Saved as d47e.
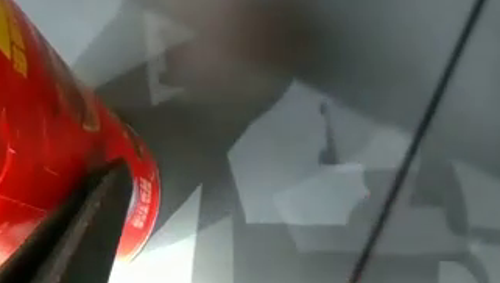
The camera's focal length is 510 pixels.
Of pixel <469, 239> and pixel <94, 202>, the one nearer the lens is pixel <94, 202>.
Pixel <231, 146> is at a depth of 21.1 centimeters.
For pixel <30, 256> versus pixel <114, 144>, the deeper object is pixel <114, 144>.
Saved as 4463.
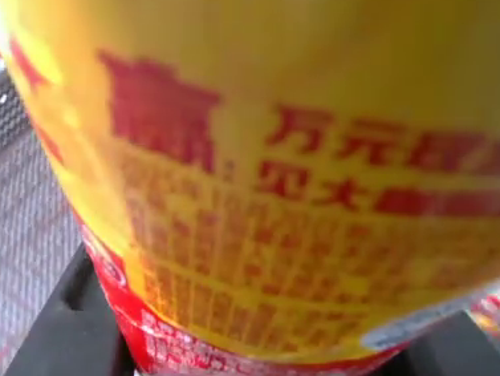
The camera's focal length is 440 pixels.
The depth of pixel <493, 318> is 68.2 centimeters.
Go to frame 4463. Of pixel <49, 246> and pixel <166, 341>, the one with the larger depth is pixel <49, 246>.
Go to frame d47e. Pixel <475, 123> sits 20.9 centimeters from the camera.
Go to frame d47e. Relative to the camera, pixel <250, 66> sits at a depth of 22.2 centimeters.
